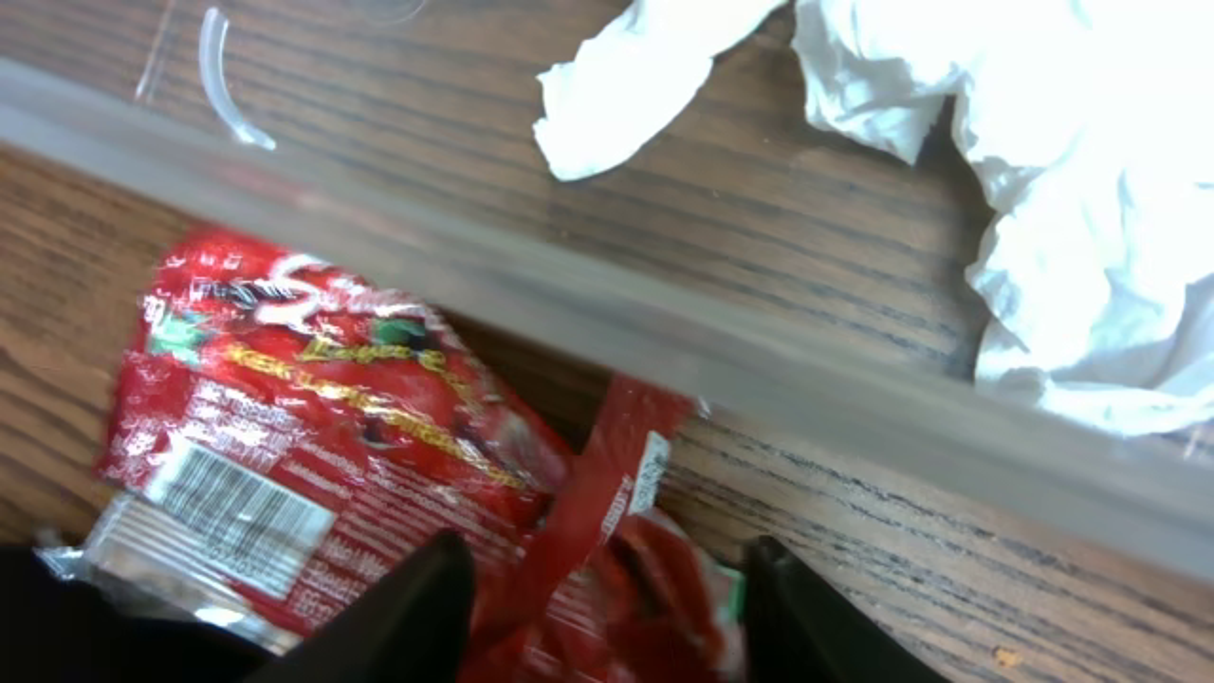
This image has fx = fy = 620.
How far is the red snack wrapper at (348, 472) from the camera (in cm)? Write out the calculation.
Physical size ≈ 11.4 cm
Edge pixels: (118, 385), (717, 613)
Size in pixels = √((717 - 118)² + (613 - 385)²) = 641 px
Depth = focal length · physical size / size in pixels = 620 · 11.4 / 641 = 11.0 cm
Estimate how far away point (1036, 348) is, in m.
0.104
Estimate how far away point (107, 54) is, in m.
0.156
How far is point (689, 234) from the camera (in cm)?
12.9
